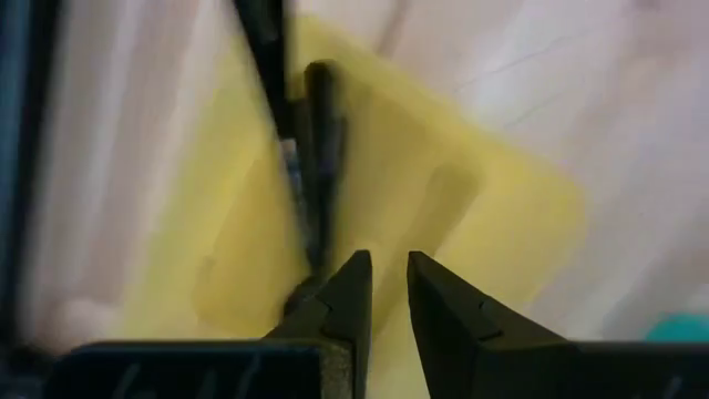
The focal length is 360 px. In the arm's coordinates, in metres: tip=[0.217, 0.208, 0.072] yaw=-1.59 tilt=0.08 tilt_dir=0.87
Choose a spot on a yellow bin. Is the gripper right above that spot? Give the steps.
Yellow bin: at (447, 194)
Where the gripper would land: (387, 194)
Gap right in the image ≈ 0.031 m
Gap up in the image ≈ 0.000 m
Image right, in the arm's axes = (cos(yaw), sin(yaw)) = (cos(-1.59), sin(-1.59)) = (-0.019, -1.000)
Image up, in the arm's axes = (-sin(yaw), cos(yaw)) = (1.000, -0.019)
Move = gap right · image right + gap up · image up = 0.031 · (-0.019, -1.000) + 0.000 · (1.000, -0.019) = (-0.001, -0.031) m
New position = tip + move = (0.217, 0.208) + (-0.001, -0.031) = (0.216, 0.177) m
Distance to move = √((-0.001)² + (-0.031)²) = 0.031 m
Lined up (within 0.02 m)? 0.031 ≥ 0.02, so no
